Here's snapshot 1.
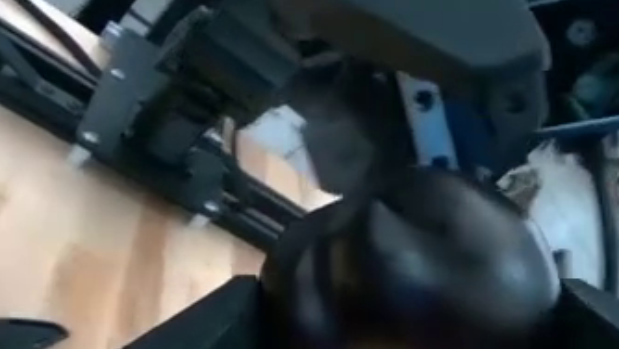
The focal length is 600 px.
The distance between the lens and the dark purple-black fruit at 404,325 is 9.2 centimeters.
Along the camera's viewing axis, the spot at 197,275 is 46.1 centimeters out.
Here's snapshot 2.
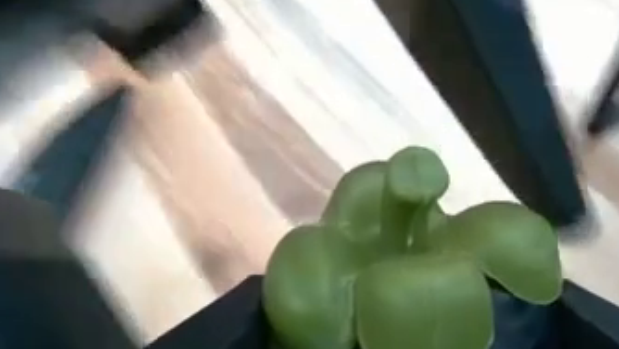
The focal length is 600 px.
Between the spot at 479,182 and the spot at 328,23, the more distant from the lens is the spot at 328,23.
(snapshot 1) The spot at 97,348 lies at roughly 35.7 centimeters from the camera.
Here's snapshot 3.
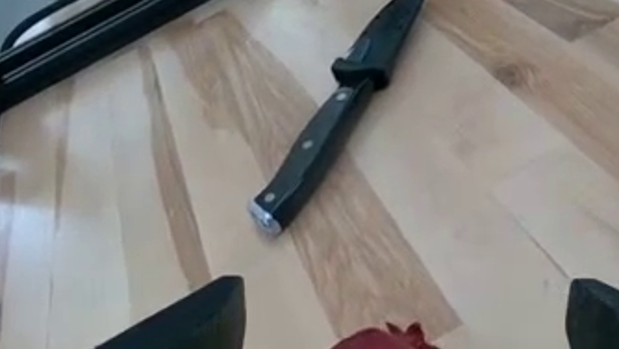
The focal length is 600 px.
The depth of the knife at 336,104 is 32.7 centimeters.
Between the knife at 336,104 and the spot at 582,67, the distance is 12.7 centimeters.
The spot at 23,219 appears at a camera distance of 39.5 centimeters.
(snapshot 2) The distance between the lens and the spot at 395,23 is 11.8 centimeters.
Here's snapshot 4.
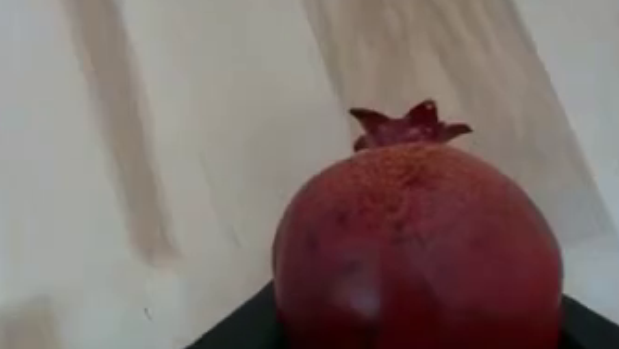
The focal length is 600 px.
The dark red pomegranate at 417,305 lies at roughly 7.0 centimeters from the camera.
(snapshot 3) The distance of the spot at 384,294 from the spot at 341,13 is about 24.2 centimeters.
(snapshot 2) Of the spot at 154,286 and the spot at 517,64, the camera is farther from the spot at 154,286.
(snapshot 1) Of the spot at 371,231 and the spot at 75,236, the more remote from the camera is the spot at 75,236.
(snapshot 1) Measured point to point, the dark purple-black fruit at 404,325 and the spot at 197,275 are 38.6 centimeters apart.
